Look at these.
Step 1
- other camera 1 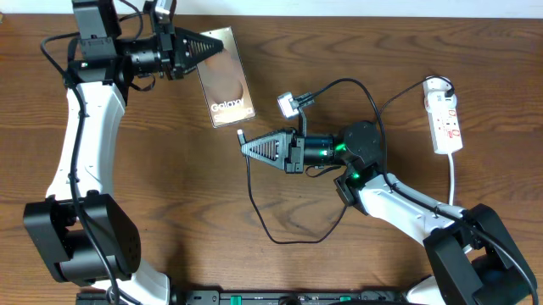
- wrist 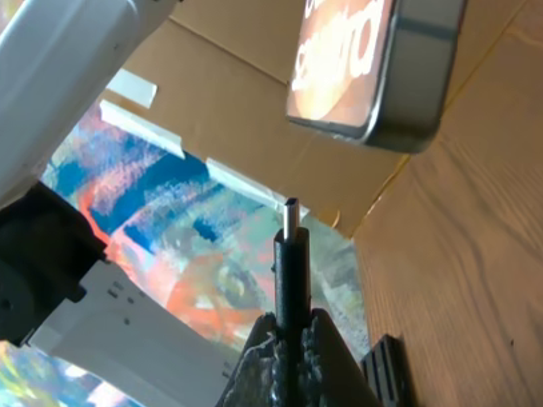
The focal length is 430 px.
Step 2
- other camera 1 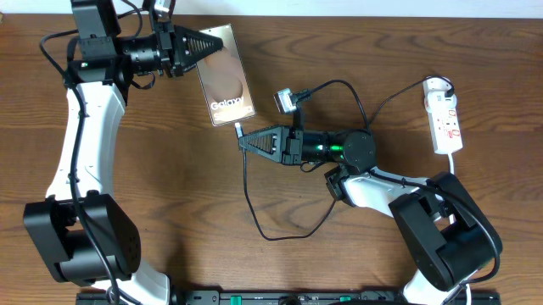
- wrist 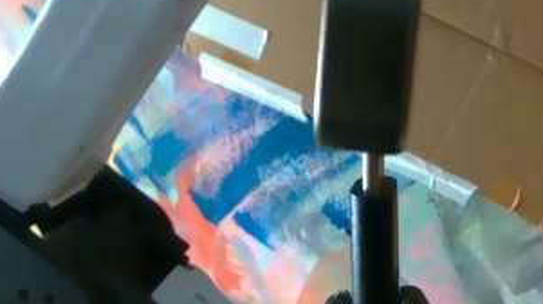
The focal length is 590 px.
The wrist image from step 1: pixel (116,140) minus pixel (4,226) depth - 0.60 m.
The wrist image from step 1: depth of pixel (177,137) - 0.84 m.
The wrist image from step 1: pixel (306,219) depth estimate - 0.92 m.
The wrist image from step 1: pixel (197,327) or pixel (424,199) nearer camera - Pixel (424,199).
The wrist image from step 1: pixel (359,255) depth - 0.81 m.
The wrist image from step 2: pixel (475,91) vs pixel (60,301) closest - Pixel (60,301).
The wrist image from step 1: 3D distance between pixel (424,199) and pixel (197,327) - 0.66 m.
